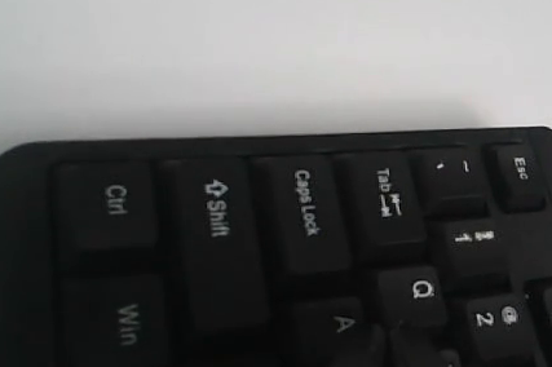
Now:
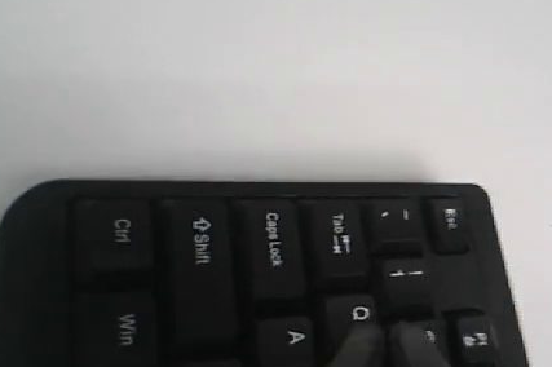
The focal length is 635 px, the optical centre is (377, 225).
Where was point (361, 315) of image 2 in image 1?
[423, 292]
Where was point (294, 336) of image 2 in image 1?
[342, 322]
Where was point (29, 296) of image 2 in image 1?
[2, 287]
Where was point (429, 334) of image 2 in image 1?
[510, 310]
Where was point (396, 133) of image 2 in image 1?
[442, 78]
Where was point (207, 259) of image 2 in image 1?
[225, 230]
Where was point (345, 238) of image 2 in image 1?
[395, 197]
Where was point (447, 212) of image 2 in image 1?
[516, 161]
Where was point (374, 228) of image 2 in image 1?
[428, 183]
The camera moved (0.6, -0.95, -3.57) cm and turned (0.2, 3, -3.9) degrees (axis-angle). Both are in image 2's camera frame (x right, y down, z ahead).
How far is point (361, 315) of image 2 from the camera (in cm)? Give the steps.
In image 1: (423, 292)
Lens distortion: small
Without the rotation = (423, 292) rotated by (-0.2, -3, 3.9) degrees = (385, 296)
Disparity in x = 385 − 361 = 24 px
Pixels from centre = 385 − 377 = 8 px
Depth = (focal length × move right − pixels from centre × move ahead) / disparity = (635 × 0.6 − 8 × (-3.57)) / 24 = (381 − (-28.56)) / 24 = 409.56 / 24 = 17.1 cm
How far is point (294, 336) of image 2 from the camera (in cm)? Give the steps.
In image 1: (342, 322)
Lens distortion: small
Without the rotation = (342, 322) rotated by (-0.2, -3, 3.9) degrees = (302, 321)
Disparity in y = 321 − 336 = -15 px
Pixels from centre = 321 − 225 = 96 px
Depth = (focal length × move down − pixels from centre × move ahead) / disparity = (635 × (-0.95) − 96 × (-3.57)) / (-15) = (-603.25 − (-342.72)) / (-15) = -260.53 / (-15) = 17.4 cm
